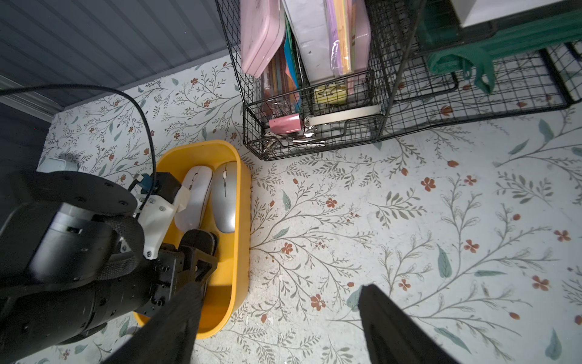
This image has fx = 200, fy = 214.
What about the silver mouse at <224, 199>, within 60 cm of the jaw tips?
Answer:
Yes
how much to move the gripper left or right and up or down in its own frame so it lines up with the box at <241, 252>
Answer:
57 mm left / 120 mm down
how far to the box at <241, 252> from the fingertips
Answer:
195 mm
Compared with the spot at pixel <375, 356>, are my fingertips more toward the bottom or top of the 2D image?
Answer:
Top
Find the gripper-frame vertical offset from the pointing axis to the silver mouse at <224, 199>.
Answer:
87 mm down
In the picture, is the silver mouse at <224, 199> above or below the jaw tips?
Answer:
Above
